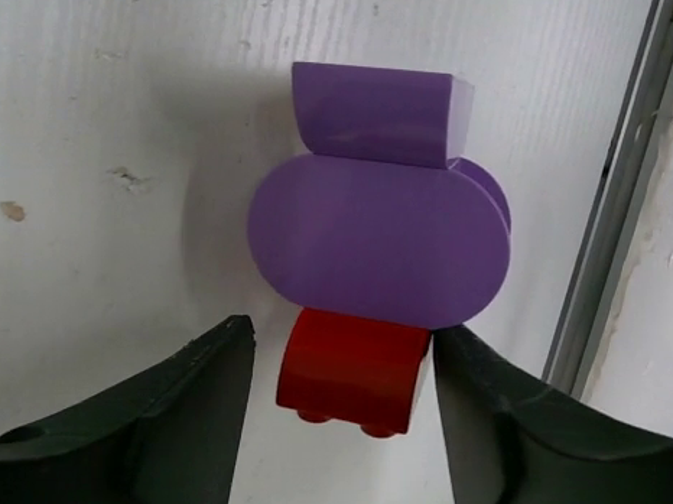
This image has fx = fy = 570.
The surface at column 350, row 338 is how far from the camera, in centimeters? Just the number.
13.6
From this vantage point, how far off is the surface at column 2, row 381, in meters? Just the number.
0.145
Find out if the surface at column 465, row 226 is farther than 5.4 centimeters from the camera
yes
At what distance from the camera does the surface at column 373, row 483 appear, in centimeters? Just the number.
21.9
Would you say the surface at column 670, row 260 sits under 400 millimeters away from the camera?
yes
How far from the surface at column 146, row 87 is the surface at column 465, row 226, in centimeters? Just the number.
8.5
